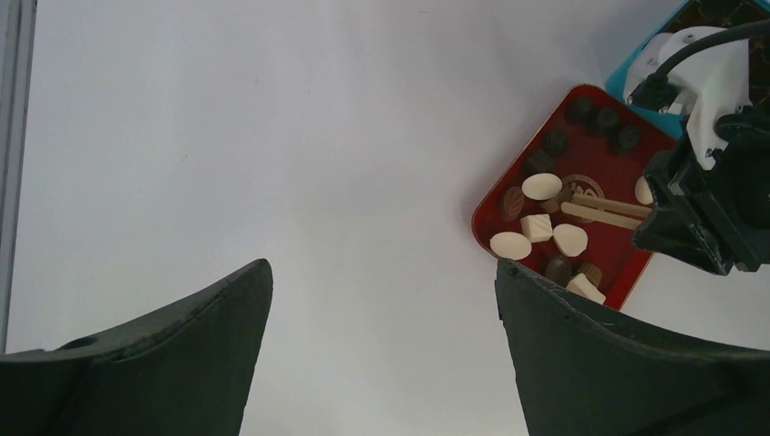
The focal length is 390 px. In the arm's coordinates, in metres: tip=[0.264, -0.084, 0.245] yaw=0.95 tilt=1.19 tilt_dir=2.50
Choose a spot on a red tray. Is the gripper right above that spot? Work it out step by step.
Red tray: at (592, 168)
Where the gripper would land: (369, 314)
Error right in the picture ≈ 0.246 m
Error up in the picture ≈ 0.158 m
Picture right, in the arm's axes = (cos(yaw), sin(yaw)) = (cos(0.95), sin(0.95)) = (0.582, 0.813)
Picture up, in the arm's axes = (-sin(yaw), cos(yaw)) = (-0.813, 0.582)
Move = error right × picture right + error up × picture up = 0.246 × (0.582, 0.813) + 0.158 × (-0.813, 0.582) = (0.015, 0.292) m
Target = tip + move = (0.264, -0.084) + (0.015, 0.292) = (0.279, 0.208) m
Length of the move = √(0.015² + 0.292²) = 0.292 m
Lined up (within 0.02 m)? 0.292 ≥ 0.02, so no
